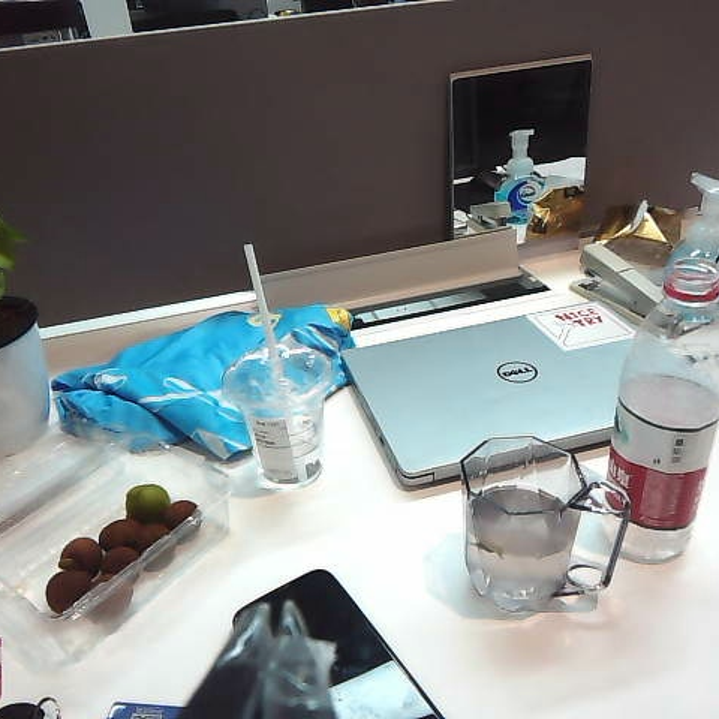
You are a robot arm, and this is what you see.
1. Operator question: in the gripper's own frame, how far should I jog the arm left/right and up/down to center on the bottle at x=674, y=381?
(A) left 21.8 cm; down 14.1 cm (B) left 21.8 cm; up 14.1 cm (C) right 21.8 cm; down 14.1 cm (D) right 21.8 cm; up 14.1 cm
(C)
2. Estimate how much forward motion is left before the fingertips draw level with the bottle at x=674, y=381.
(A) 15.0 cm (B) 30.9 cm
(B)
